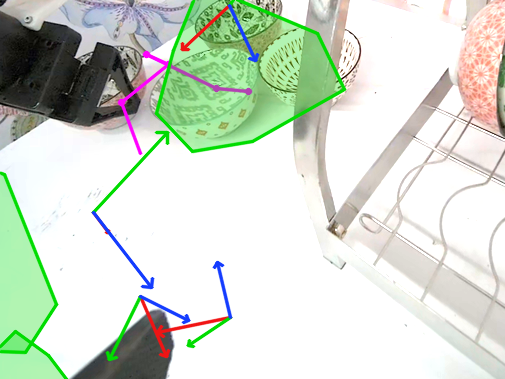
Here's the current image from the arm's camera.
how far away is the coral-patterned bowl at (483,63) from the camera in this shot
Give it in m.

0.228 meters

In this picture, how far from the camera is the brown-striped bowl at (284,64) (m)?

0.424 meters

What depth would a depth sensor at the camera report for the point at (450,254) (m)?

0.278 meters

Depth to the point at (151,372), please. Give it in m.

0.103 meters

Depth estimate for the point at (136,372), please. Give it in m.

0.097 meters

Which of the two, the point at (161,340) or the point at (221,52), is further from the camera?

the point at (221,52)

